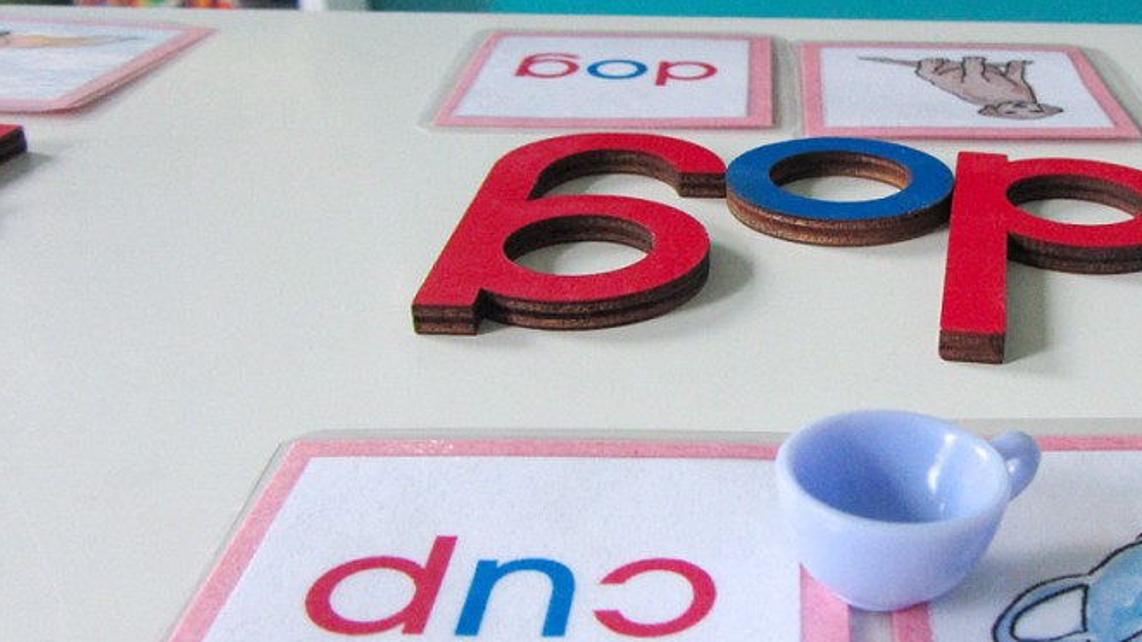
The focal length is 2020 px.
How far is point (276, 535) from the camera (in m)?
0.222
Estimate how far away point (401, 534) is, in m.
0.223
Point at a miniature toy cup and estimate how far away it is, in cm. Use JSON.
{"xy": [896, 503], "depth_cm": 22.2}
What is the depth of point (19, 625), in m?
0.209
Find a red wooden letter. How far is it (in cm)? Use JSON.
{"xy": [573, 220], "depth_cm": 30.2}
